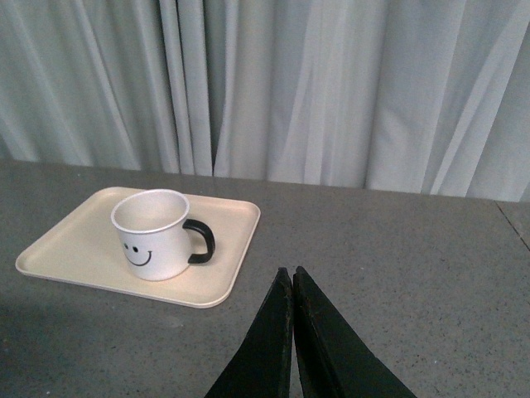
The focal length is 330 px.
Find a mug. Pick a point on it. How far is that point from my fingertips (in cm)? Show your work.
Where the fingertips would meet: pixel (291, 277), depth ~ 10.0 cm
Mug: pixel (151, 221), depth ~ 45.0 cm
Forward = object depth - fingertip depth = 45.0 - 10.0 = 35.0 cm
Right of the fingertips ~ -16.3 cm
Down from the fingertips ~ 0.3 cm
Straight-line distance = sqrt(forward**2 + right**2 + down**2) = sqrt(35.0**2 + (-16.3)**2 + 0.3**2) = 38.6 cm
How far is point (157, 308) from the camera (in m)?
0.386
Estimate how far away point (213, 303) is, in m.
0.382
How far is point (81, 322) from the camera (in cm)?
37.0
